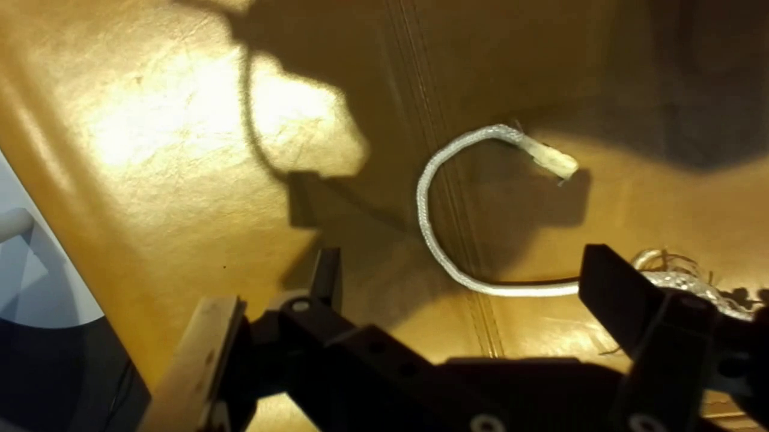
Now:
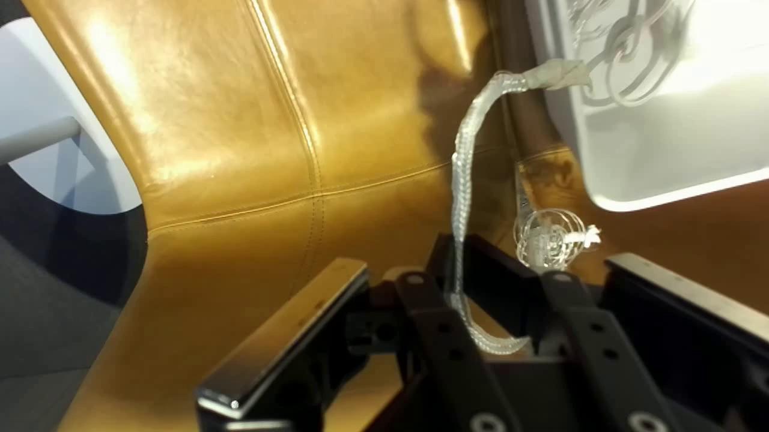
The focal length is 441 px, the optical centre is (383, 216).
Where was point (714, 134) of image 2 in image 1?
out of view
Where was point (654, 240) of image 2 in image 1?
out of view
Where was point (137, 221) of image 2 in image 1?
[101, 335]
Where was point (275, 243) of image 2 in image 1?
out of view
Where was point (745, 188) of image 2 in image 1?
out of view
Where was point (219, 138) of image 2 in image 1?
hidden
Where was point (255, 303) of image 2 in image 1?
out of view
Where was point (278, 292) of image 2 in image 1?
out of view
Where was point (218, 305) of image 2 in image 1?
out of view
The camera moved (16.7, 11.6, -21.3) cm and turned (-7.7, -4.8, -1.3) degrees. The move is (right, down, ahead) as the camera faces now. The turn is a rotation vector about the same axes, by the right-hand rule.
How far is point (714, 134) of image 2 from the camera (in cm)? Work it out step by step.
Match in image 1: out of view, so can't triangulate
Depth ~ 31.2 cm
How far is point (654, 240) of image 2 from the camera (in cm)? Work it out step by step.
Match in image 1: out of view, so can't triangulate
Depth ~ 32.7 cm
